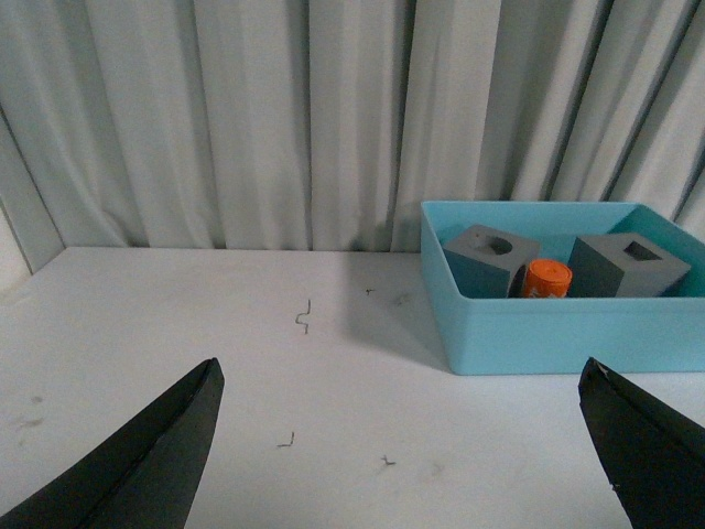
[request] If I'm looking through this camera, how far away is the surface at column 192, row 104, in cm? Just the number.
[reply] 56.0
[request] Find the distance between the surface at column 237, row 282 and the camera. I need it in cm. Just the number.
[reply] 60.7
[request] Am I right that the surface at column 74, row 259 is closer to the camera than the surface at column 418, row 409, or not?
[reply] no
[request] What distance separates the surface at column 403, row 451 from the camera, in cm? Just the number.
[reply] 38.7
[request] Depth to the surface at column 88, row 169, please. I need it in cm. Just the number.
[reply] 61.1
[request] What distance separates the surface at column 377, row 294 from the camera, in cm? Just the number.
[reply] 58.8
